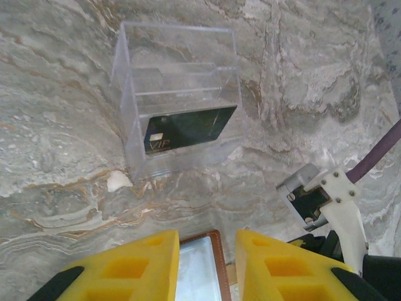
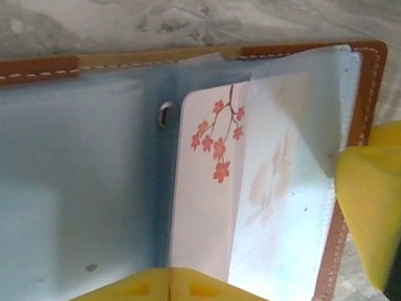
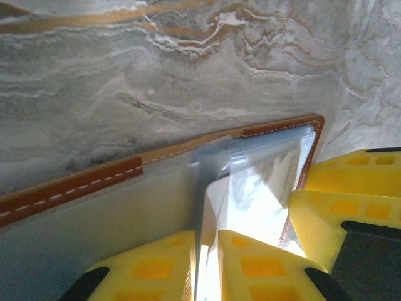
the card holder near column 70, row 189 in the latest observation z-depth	6.0 centimeters
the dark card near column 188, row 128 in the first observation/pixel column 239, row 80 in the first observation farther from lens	pixel column 239, row 80 in the first observation
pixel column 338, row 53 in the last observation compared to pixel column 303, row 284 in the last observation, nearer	pixel column 303, row 284 in the last observation
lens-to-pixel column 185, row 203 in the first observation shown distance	24.7 centimeters
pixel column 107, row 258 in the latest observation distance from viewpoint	7.3 centimeters
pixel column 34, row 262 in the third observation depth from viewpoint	6.0 centimeters
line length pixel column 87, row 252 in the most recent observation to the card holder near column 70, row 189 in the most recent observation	2.1 centimeters
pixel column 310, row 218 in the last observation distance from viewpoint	10.8 centimeters
